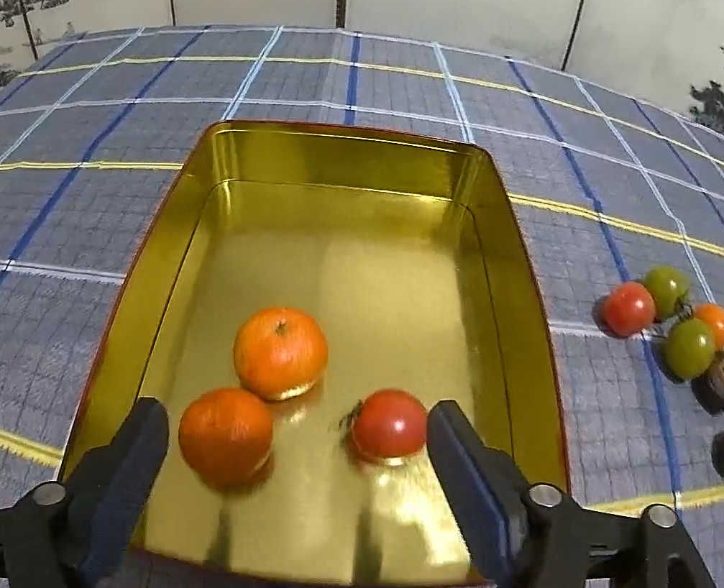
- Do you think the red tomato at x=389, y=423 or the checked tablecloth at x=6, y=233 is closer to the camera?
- The red tomato.
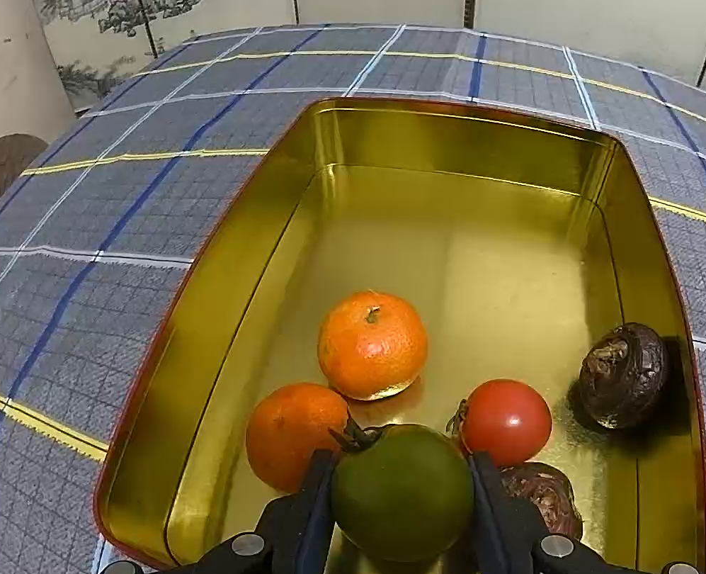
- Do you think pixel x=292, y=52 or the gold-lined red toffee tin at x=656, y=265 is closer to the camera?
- The gold-lined red toffee tin at x=656, y=265.
